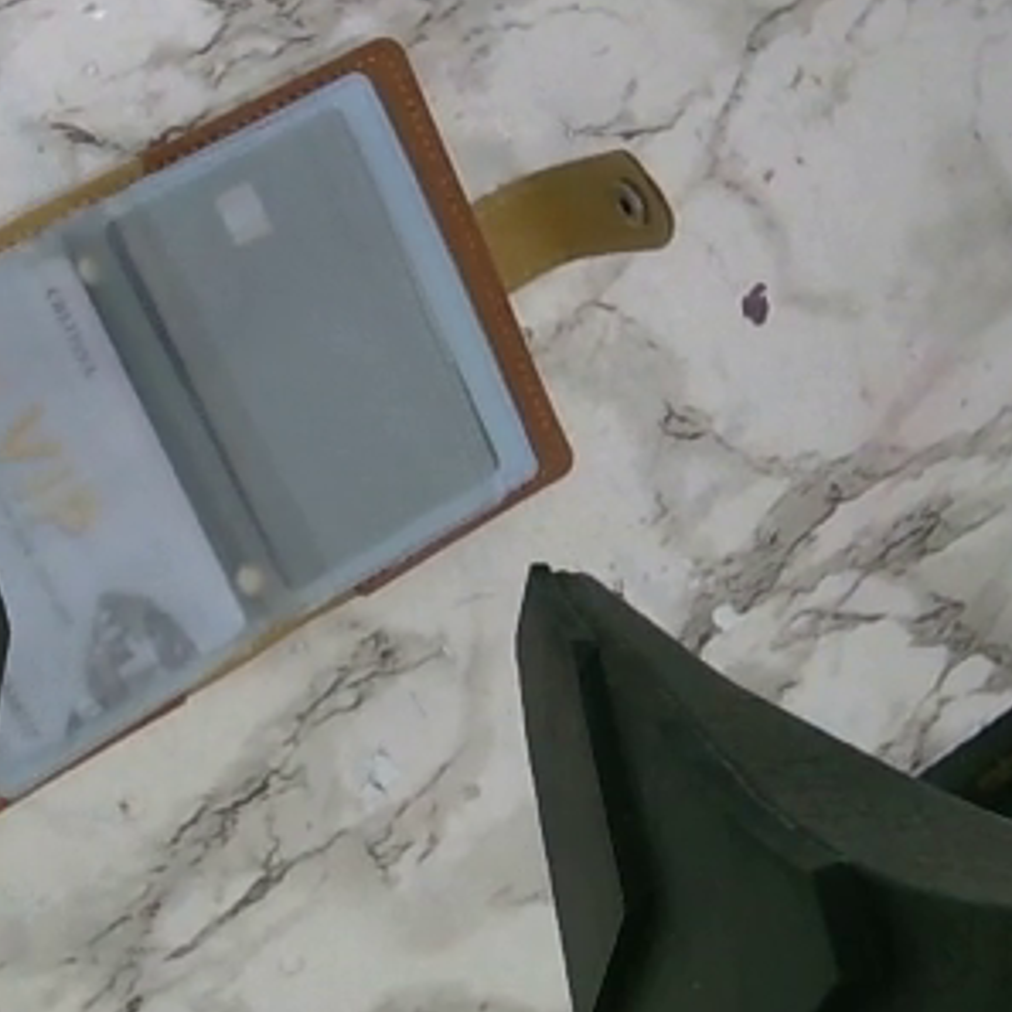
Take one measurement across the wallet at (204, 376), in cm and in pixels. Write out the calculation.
Real size ≈ 9.9 cm
Edges: (90, 183), (336, 600)
Size in the image = √((336 − 90)² + (600 − 183)²) = 484 px
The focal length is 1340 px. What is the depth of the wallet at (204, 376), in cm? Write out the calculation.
Depth = focal length × real size ÷ size in the image = 1340 × 9.9 ÷ 484 = 27.4 cm
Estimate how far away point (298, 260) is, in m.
0.268
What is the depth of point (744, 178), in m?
0.310
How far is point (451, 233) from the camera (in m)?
0.280
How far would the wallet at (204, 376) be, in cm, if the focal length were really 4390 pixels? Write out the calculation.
Depth = focal length × real size ÷ size in the image = 4390 × 9.9 ÷ 484 = 89.8 cm
